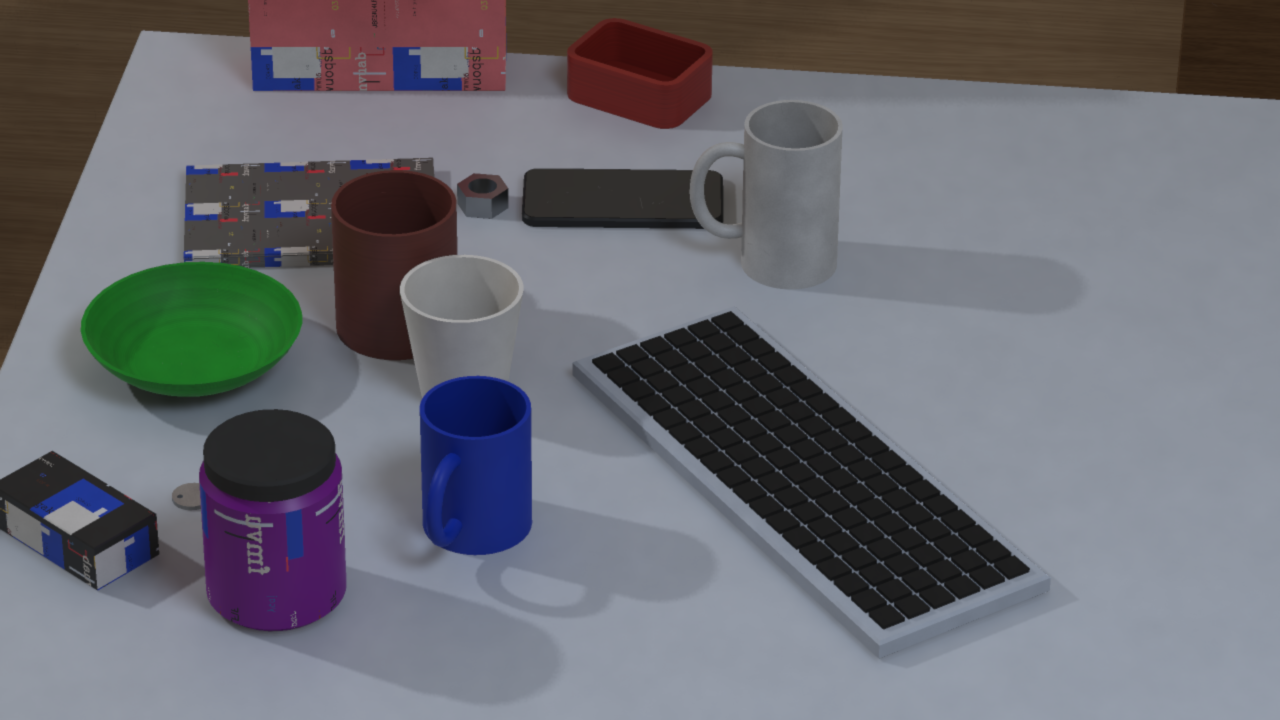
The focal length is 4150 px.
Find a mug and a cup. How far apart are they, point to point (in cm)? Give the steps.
Mug: at (384, 251), depth ~ 274.8 cm
Cup: at (461, 317), depth ~ 277.1 cm
Difference across the image ~ 6.6 cm
Depth difference = 277.1 - 274.8 = 2.3 cm
Distance = sqrt(difference across the image**2 + depth difference**2) = sqrt(6.6**2 + 2.3**2) = 7.0 cm
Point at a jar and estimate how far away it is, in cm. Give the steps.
Location: (272, 520)
Opposite edges: (267, 409), (277, 630)
Apparent span = sqrt((277 - 267)**2 + (630 - 409)**2) = 221 px
Physical span ~ 13.5 cm
Depth = focal length * physical span / apparent span = 4150 * 13.5 / 221 = 253.5 cm
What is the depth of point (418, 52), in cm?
307.2
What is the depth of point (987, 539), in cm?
260.8
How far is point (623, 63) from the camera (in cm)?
312.1
